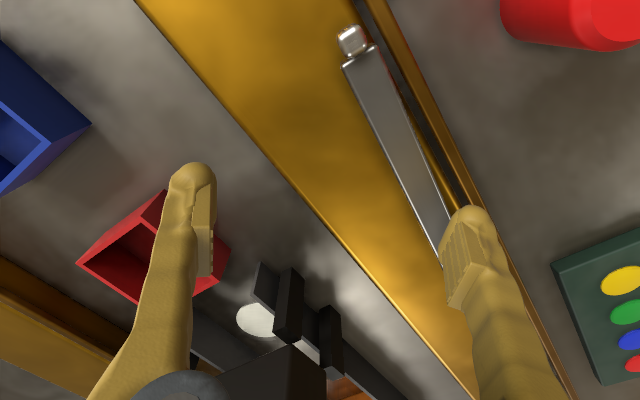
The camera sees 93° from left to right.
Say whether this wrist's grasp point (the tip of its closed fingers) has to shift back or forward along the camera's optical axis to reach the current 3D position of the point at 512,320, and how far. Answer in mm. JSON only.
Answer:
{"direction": "back", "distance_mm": 52}

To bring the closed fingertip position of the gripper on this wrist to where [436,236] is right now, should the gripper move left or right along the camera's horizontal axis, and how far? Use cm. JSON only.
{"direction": "right", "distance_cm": 5.5}

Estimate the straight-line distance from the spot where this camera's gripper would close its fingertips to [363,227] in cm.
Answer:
4.0

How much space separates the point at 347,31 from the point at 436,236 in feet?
0.354

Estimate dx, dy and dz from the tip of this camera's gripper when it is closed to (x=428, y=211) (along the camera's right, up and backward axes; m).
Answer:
(0.048, -0.001, -0.016)

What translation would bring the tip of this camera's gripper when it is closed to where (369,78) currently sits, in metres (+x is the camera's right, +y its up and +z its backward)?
(0.013, 0.053, 0.016)

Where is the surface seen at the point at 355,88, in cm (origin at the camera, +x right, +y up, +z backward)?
(1.4, 4.5, -12.1)

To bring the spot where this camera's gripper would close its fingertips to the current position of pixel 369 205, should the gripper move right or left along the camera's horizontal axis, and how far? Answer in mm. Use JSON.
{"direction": "right", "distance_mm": 20}

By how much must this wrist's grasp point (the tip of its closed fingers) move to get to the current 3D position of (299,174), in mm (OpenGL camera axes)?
(-17, 18, -17)

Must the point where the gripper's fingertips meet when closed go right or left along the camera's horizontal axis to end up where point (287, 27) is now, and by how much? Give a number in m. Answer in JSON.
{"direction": "left", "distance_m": 0.019}

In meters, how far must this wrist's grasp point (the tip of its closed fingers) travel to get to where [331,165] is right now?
0.026

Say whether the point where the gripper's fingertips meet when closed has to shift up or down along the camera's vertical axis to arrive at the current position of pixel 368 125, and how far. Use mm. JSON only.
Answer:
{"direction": "up", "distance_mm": 39}

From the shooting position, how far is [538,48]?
0.485 feet

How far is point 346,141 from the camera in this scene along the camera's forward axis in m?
0.143

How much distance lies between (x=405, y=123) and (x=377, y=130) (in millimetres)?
12

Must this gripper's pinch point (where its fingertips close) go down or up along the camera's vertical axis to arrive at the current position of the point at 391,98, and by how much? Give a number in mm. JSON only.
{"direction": "up", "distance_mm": 46}

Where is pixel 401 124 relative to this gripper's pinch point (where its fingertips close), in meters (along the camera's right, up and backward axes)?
(0.028, 0.037, 0.007)

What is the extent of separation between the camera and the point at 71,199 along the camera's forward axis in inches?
7.58

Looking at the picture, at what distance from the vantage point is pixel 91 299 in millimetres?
241
